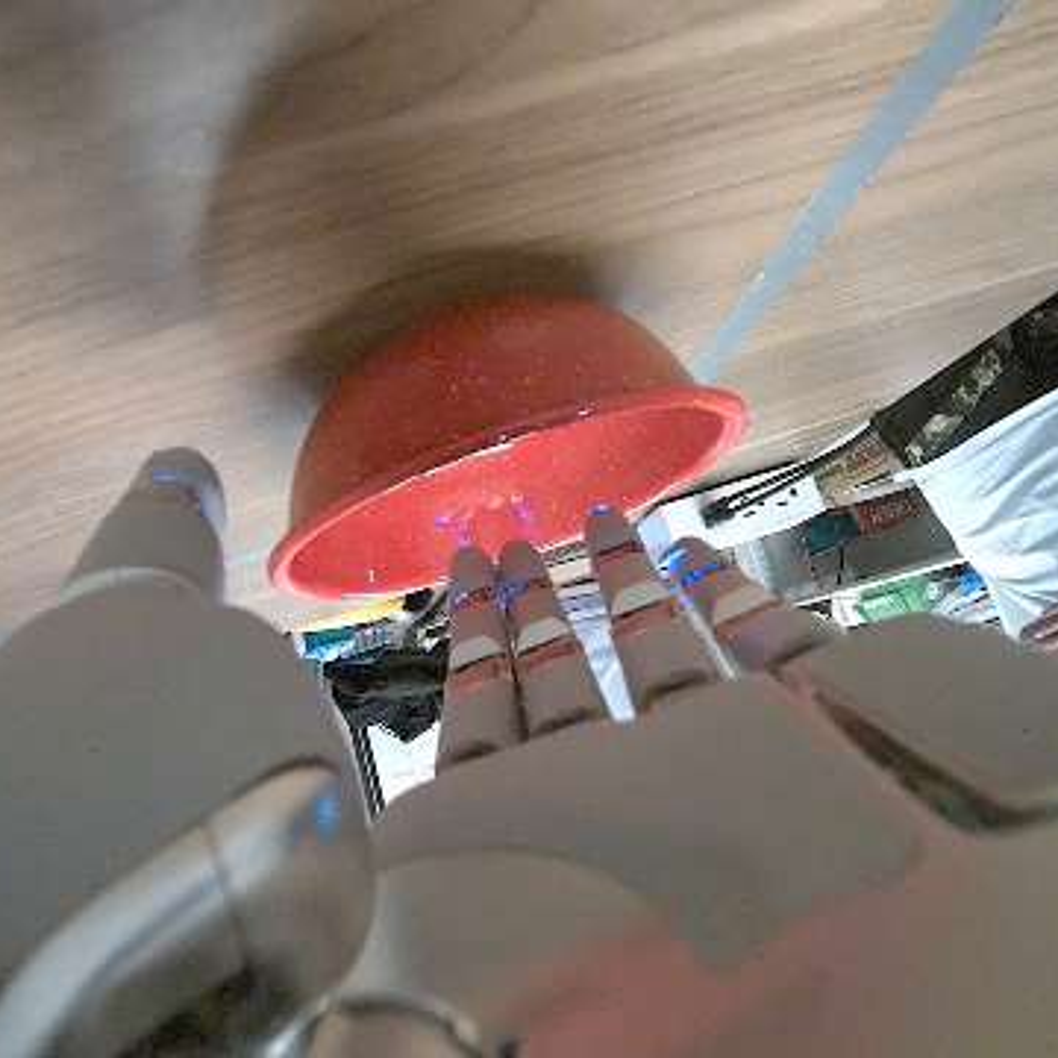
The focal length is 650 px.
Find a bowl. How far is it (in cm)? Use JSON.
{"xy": [495, 427], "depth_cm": 15.0}
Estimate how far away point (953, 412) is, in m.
1.16
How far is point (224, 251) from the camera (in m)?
0.15
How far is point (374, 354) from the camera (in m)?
0.19
